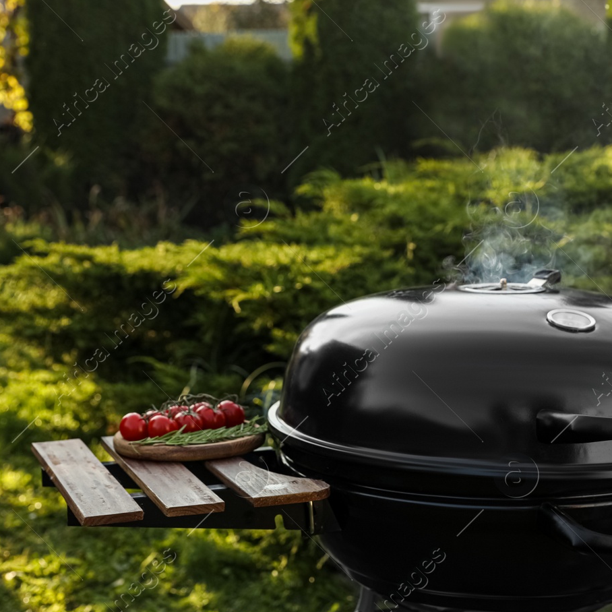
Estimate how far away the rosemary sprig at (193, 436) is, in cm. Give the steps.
Edges: (142, 445), (265, 425)
Physical size ≈ 32.6 cm
Size in pixels = √((265 - 142)² + (445 - 425)²) = 125 px
Focal length ≈ 890 px
Depth = focal length × physical size / size in pixels = 890 × 32.6 / 125 = 232.1 cm
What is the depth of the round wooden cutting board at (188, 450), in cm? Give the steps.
Edges: (112, 446), (259, 446)
Physical size ≈ 36.8 cm
Size in pixels = 259 - 112 = 147 px
Depth = focal length × physical size / size in pixels = 890 × 36.8 / 147 = 222.8 cm
